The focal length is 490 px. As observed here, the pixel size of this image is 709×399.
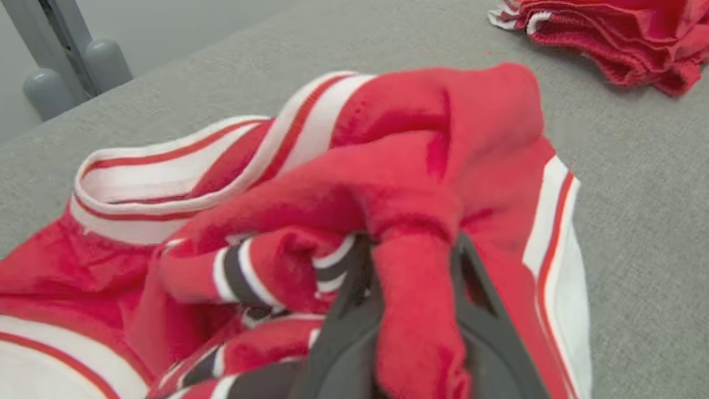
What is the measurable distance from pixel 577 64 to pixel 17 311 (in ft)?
1.135

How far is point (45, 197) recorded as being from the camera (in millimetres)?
271

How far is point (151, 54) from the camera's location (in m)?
0.628

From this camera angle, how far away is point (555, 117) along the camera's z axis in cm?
29.7

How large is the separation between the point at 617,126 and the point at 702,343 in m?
0.143

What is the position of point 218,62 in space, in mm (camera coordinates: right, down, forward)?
(-94, -95, 352)

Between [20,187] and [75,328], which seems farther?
[20,187]

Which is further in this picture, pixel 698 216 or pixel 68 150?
pixel 68 150

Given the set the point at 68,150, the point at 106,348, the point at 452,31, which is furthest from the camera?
the point at 452,31

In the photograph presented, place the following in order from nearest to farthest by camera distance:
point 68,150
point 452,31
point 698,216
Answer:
point 698,216, point 68,150, point 452,31

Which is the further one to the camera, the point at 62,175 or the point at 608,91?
the point at 608,91

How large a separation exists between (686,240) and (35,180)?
0.353 meters

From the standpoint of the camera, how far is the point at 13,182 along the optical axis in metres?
0.282

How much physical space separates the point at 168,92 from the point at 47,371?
195 millimetres

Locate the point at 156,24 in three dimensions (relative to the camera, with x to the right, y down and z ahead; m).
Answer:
(-0.235, -0.210, 0.607)

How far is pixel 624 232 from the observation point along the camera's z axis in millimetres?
245

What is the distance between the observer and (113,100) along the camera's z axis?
329 mm

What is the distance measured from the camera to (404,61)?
34.0 centimetres

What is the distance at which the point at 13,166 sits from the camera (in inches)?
11.48

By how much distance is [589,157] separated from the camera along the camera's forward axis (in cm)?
27.6

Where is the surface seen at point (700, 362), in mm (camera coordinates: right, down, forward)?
(161, 77, 208)

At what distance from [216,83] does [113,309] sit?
0.183m

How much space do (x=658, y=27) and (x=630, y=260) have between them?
0.166 meters
